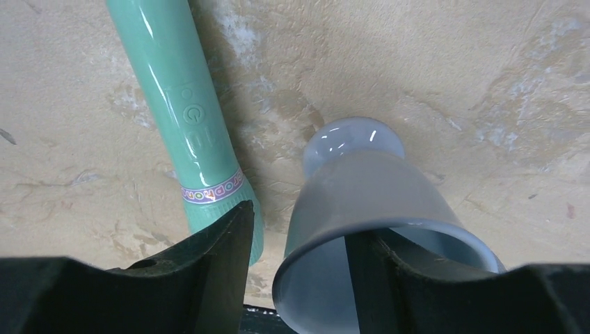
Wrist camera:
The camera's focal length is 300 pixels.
Question: How far away from the viewer does the mug at x=369, y=188 sit? I need it in inches. Return JSON.
Answer: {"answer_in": 5.0}

Question: Which of the table at x=452, y=69 and the surface at x=249, y=236 is at the front, depth-wise? Return JSON.
Answer: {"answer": "surface at x=249, y=236"}

Question: Give an estimate of the distance between the mug at x=369, y=188 and the table at x=452, y=69. I need it in inches. Return JSON.
Answer: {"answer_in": 3.5}

Question: camera to the teal stick at x=184, y=118 distance pls
I need it in inches. Return JSON.
Answer: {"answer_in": 5.6}

